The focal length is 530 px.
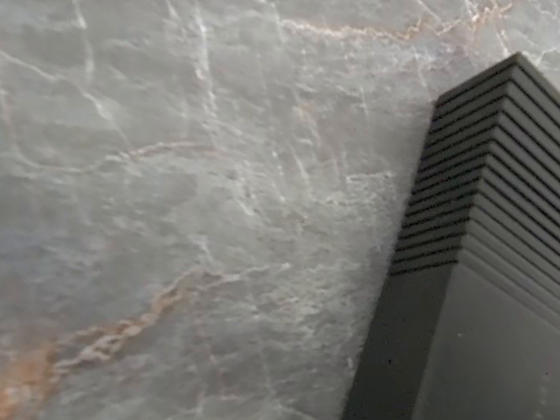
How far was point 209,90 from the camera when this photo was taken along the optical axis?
4.53 inches

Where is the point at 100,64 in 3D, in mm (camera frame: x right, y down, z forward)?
(-31, -23, 108)

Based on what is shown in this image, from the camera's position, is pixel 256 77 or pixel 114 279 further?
pixel 256 77

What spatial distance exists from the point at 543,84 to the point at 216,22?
0.241 feet

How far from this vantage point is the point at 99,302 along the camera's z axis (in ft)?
0.322

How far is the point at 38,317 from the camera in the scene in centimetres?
9.4

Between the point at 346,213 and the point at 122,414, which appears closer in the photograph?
the point at 122,414

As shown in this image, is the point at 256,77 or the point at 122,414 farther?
the point at 256,77

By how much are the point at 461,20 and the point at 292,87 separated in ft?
0.198

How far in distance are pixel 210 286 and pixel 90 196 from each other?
0.025 metres

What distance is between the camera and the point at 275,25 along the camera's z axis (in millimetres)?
124

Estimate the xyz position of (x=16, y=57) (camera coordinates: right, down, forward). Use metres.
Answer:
(-0.042, -0.022, 0.102)

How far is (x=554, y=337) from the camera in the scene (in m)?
0.105

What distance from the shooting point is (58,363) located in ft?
0.307

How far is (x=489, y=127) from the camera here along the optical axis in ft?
0.374

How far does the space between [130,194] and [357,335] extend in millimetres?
53

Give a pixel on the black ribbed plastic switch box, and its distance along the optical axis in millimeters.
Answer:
(522, 280), 105 millimeters

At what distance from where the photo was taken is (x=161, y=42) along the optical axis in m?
0.113
